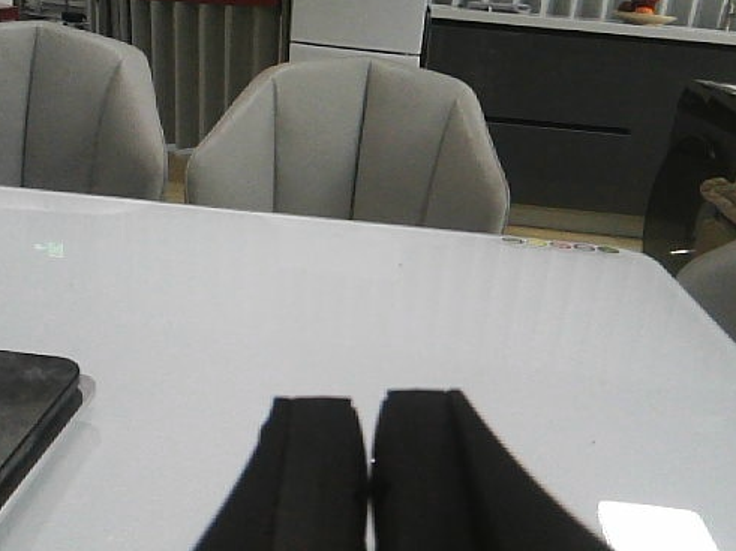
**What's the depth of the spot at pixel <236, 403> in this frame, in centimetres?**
49.9 cm

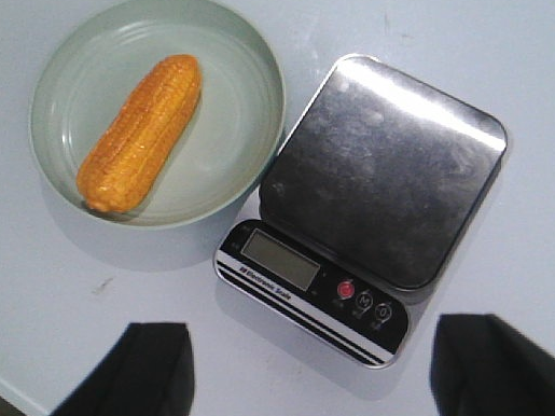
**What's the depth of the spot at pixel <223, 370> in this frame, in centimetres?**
37.5 cm

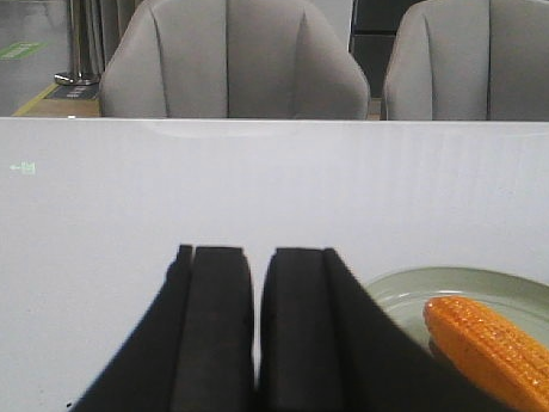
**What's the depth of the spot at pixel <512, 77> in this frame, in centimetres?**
117.1 cm

